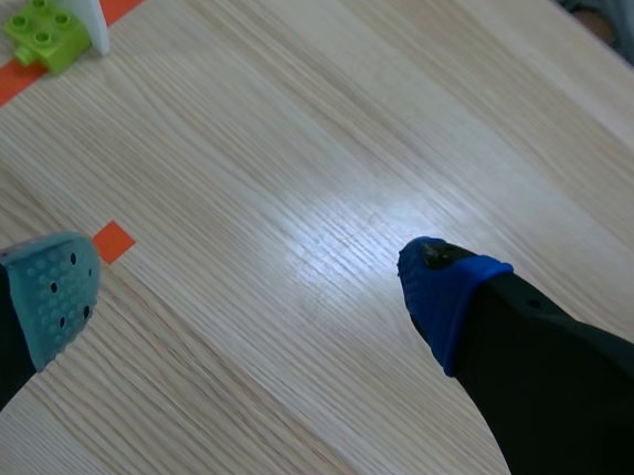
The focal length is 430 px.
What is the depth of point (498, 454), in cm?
26.9
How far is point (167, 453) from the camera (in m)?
0.232
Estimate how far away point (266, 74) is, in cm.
30.1
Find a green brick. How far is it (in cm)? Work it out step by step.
Location: (48, 35)
Opposite edges: (19, 62), (67, 13)
Span in the image = √((67 - 19)² + (62 - 13)²) = 69 px
Actual span ≈ 4.1 cm
Distance from the camera = focal length × actual span / span in the image = 430 × 4.1 / 69 = 25.6 cm
